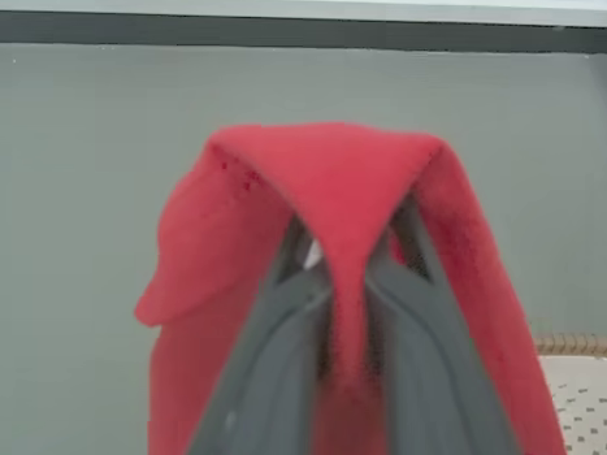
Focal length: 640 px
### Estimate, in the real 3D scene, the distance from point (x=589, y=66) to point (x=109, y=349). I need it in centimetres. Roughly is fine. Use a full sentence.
The real-world distance between point (x=589, y=66) and point (x=109, y=349) is approximately 54 centimetres.

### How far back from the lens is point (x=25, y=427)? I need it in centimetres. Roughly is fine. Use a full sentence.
Relative to the camera, point (x=25, y=427) sits at a depth of 42 centimetres.

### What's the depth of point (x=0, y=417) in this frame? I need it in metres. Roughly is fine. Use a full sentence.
From the lens, point (x=0, y=417) is about 0.42 metres away.

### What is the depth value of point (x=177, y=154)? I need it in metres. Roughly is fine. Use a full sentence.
Seen from the camera, point (x=177, y=154) lies at a depth of 0.53 metres.

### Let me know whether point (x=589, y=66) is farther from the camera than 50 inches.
no

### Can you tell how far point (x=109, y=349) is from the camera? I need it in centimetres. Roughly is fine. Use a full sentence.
The camera sees point (x=109, y=349) at a depth of 45 centimetres.

